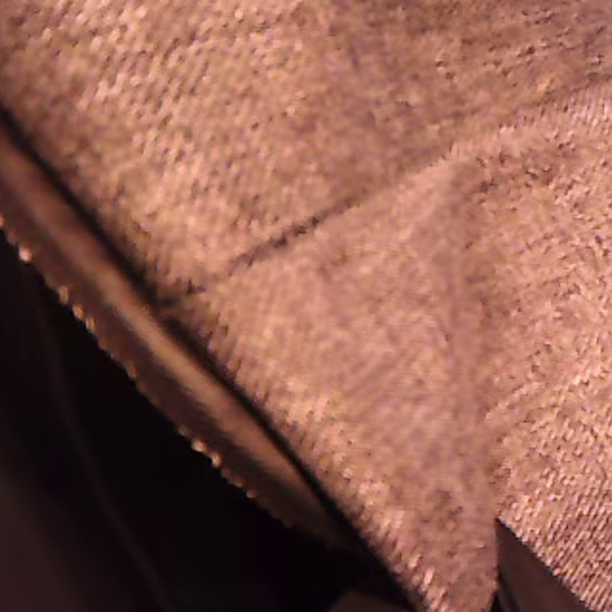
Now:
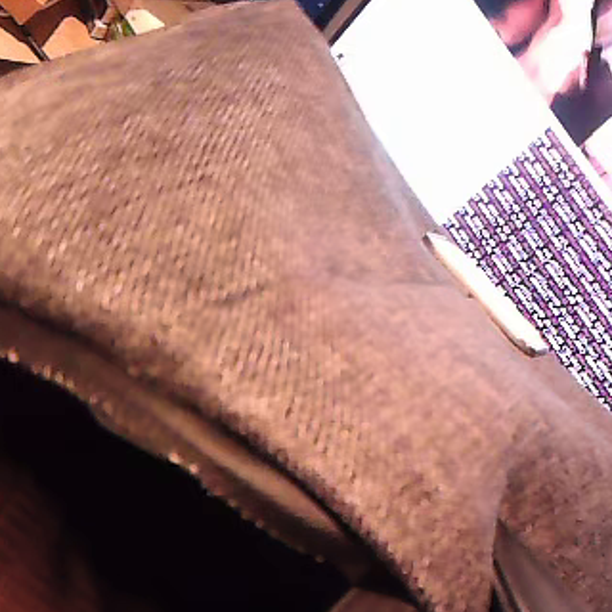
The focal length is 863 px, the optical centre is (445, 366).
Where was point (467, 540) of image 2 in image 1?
moved
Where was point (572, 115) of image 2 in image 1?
out of view
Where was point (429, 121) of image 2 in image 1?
out of view
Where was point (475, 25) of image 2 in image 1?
out of view
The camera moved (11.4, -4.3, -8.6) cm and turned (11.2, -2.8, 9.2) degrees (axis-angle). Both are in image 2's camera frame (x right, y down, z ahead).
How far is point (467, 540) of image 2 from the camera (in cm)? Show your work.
Same point in image 1: it moved, so can't triangulate
Estimated depth: about 11.0 cm
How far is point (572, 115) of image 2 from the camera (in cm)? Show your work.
Same point in image 1: out of view, so can't triangulate
Estimated depth: about 57.2 cm
